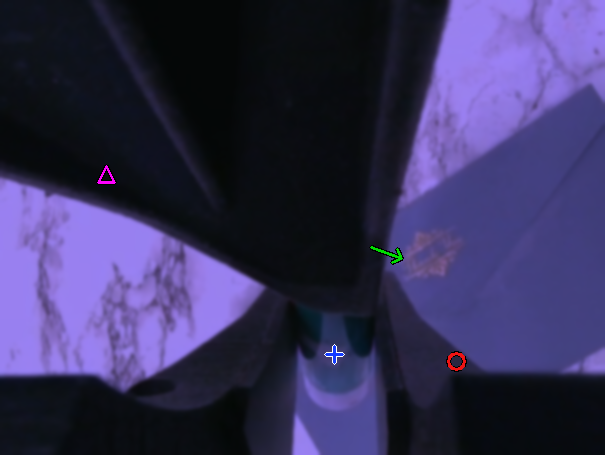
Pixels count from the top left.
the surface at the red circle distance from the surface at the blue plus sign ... 5.6 cm.
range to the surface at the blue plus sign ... 13.6 cm.
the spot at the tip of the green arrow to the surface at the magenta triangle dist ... 22.5 cm.
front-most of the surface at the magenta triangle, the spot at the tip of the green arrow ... The surface at the magenta triangle.
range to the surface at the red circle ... 8.4 cm.
